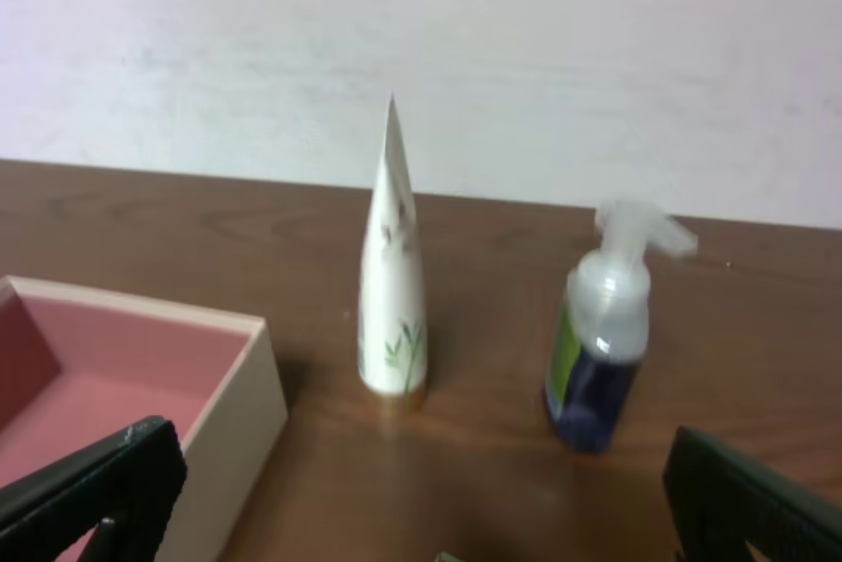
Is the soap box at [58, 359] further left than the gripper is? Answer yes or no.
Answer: yes
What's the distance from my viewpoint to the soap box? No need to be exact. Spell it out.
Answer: thirty-eight centimetres
